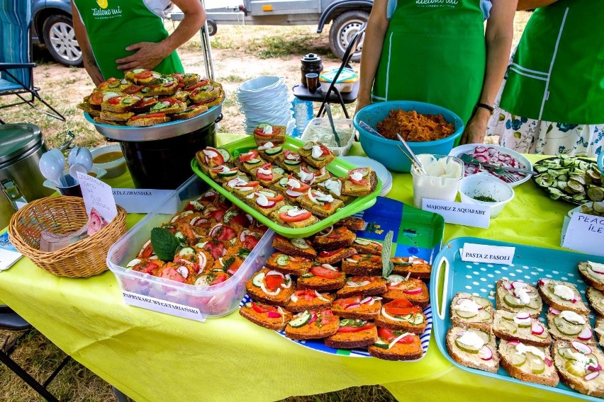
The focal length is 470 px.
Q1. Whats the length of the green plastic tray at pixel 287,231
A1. 0.407 m.

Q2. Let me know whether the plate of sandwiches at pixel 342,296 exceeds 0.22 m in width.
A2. Yes.

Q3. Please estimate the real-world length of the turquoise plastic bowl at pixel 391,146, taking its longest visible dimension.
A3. 0.282 m.

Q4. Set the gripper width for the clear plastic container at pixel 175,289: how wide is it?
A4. 0.274 m.

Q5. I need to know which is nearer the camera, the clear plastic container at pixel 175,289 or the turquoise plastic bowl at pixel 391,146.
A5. The clear plastic container.

